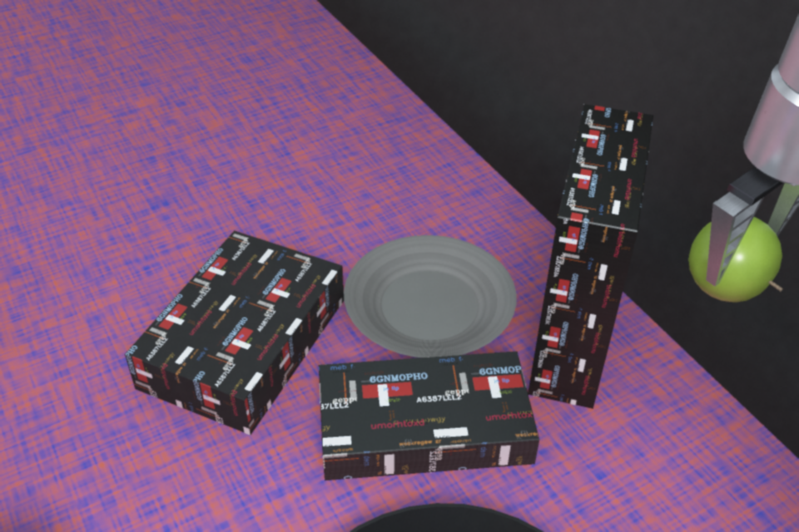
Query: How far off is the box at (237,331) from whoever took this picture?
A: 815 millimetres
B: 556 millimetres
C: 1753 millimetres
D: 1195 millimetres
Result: A
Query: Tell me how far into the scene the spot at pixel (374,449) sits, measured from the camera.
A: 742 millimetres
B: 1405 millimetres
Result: A
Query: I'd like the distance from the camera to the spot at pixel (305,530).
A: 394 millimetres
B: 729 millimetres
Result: B
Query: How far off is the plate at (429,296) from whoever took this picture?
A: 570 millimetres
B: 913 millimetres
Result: B
